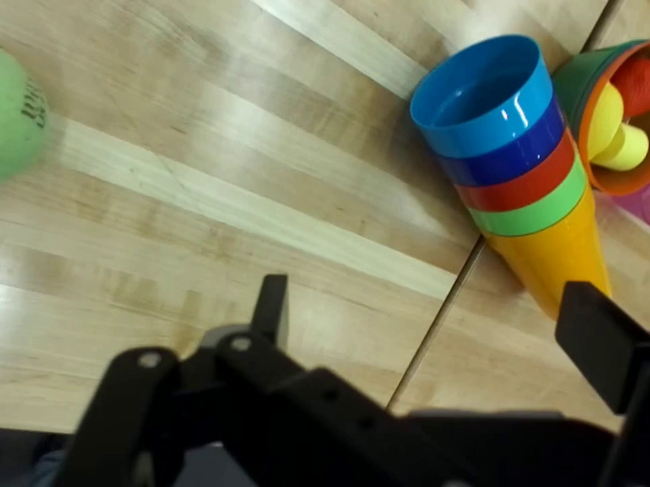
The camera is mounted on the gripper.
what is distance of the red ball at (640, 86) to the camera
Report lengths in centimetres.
38.4 cm or so.

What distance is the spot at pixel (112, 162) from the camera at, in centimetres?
Maybe 29.3 cm.

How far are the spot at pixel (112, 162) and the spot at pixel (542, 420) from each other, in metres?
Around 0.271 m, point to point.

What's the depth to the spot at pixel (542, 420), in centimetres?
Close to 9.3 cm.

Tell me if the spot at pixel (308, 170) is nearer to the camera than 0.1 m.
Nope

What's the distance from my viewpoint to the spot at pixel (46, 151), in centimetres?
Around 27.6 cm.

